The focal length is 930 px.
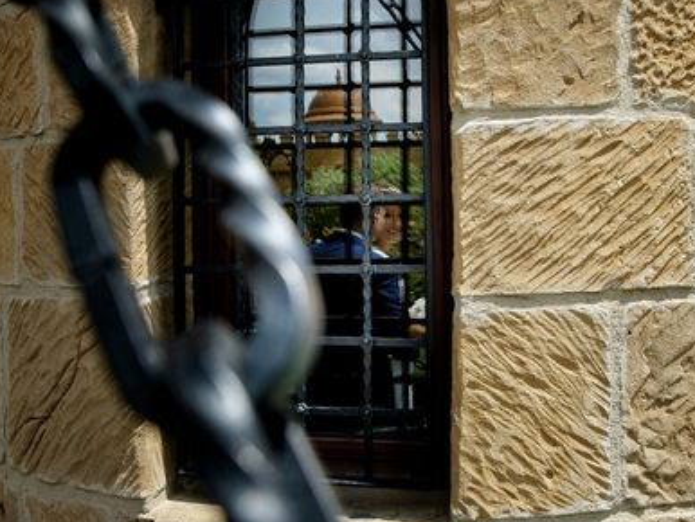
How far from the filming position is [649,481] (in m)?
1.74

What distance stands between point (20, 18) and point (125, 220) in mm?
558

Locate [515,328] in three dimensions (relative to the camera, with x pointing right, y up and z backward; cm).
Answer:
(31, -12, -171)

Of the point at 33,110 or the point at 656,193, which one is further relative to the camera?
the point at 33,110

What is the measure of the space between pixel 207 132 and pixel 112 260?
7 cm

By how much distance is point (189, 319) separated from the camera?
207cm

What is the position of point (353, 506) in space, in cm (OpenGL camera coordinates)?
(1, -50, -190)

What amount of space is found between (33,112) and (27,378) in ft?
1.91

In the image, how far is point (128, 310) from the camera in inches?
15.5

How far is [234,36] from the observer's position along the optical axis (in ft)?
6.69

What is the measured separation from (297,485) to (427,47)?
64.8 inches

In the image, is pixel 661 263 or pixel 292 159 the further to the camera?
pixel 292 159

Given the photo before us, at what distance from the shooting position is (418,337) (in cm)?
200

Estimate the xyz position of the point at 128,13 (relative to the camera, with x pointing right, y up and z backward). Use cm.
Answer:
(-44, 50, -189)

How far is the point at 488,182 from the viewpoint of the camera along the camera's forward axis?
1.70 m

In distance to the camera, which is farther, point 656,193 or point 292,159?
point 292,159

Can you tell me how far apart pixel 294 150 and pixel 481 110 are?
493mm

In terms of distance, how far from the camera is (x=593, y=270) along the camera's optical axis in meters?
1.71

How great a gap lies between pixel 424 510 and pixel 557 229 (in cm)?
63

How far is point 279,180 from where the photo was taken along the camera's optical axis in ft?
8.80

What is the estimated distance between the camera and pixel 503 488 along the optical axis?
1.72 meters
